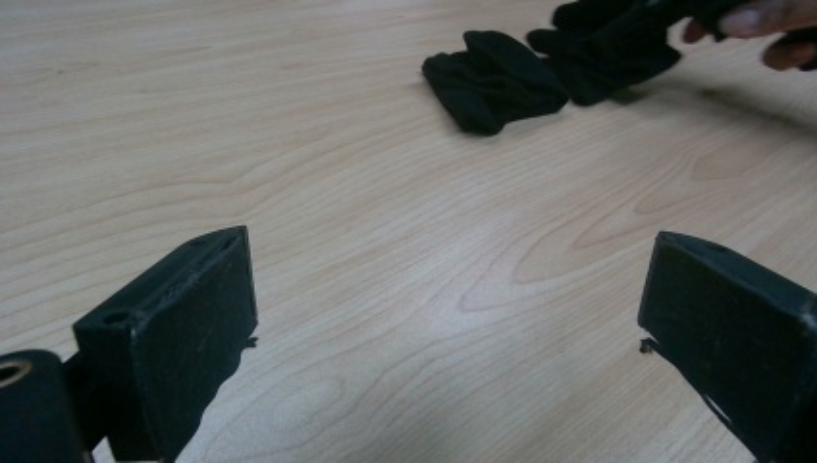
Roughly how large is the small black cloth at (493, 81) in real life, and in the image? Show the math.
Actual size ≈ 6.2 cm
Edges: (465, 40), (518, 118)
Size in pixels = √((518 - 465)² + (118 - 40)²) = 94 px
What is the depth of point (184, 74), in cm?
27.8
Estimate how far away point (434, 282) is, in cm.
17.3
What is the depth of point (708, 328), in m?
0.076
